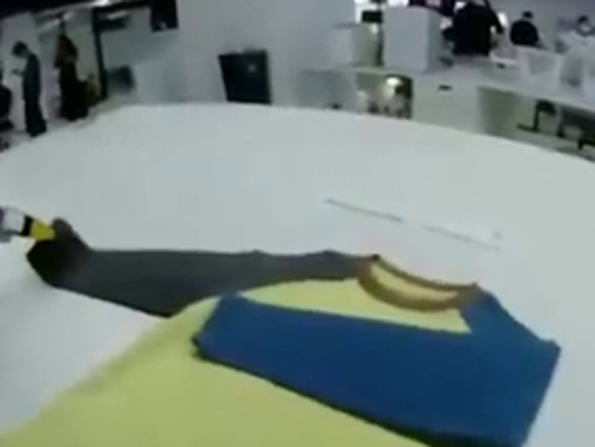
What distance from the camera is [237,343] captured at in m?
0.39

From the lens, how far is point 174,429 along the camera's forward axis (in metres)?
0.30

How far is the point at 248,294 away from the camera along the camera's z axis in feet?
1.50

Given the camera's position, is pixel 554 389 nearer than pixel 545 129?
Yes

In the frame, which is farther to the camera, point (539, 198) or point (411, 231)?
point (539, 198)

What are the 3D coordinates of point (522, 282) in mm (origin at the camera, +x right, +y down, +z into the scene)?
(254, 58, 455)

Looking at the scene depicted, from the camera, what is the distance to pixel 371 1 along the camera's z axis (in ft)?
19.91

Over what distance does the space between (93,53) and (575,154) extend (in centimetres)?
599.2

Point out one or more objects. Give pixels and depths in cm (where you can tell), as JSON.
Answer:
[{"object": "dark grey sleeve", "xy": [193, 275], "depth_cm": 51.0}, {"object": "thin cord", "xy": [403, 221]}]

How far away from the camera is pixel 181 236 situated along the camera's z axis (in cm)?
61.5

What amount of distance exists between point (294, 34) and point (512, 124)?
1.70 m

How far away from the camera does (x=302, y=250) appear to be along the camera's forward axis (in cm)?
54.7

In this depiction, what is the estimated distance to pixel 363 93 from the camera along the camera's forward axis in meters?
3.45

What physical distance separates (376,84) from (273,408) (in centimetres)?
354.6

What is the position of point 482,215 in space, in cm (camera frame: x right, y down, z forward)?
(27.3, -2.1, 62.4)

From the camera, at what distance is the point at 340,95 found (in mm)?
3358

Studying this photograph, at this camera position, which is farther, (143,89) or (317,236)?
(143,89)

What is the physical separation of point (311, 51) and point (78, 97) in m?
3.96
